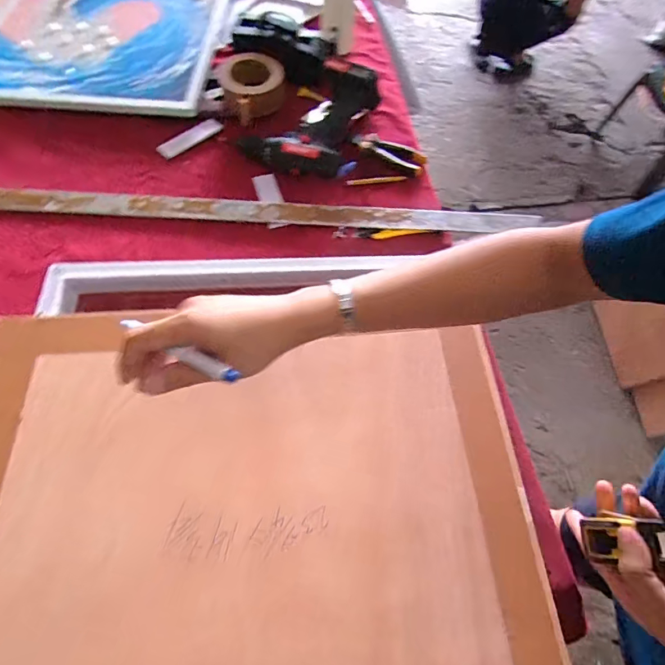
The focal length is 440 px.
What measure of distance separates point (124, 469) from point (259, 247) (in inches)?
13.63

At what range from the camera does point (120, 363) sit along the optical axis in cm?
35.7

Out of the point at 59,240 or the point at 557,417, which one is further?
the point at 557,417

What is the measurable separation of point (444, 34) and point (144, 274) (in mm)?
2209

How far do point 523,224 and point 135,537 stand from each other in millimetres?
660

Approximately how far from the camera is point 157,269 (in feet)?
1.982

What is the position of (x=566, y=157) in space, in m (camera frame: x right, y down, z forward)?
(1.066, -0.798, 1.858)

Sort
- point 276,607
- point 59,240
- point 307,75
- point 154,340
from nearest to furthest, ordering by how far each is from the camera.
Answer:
point 154,340, point 276,607, point 59,240, point 307,75

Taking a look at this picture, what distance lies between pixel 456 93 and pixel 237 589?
216.2cm

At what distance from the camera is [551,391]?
1401 millimetres

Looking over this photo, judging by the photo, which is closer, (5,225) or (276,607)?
(276,607)

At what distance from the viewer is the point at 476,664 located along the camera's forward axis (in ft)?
1.459

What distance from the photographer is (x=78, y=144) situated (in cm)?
75.1

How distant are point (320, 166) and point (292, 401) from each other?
0.397m

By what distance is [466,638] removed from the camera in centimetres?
45.5

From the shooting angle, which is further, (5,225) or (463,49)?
(463,49)

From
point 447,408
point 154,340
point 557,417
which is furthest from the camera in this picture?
point 557,417

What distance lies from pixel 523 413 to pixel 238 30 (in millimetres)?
1271

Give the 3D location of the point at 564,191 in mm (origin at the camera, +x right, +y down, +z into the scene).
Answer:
(981, -599, 1749)

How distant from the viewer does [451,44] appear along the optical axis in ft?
6.811

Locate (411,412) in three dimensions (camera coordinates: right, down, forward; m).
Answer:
(0.099, 0.097, 0.560)

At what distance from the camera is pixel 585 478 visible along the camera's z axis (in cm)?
126.7

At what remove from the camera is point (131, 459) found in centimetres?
49.0
